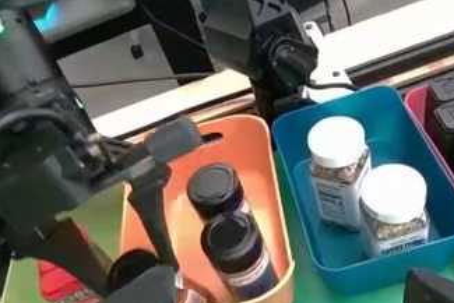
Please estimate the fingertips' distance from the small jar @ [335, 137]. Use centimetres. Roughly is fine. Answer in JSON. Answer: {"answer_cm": 28}
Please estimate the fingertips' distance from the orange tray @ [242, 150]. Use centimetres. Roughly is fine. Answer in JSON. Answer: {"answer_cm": 40}
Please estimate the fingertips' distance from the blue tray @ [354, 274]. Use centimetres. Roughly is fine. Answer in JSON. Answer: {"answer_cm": 27}
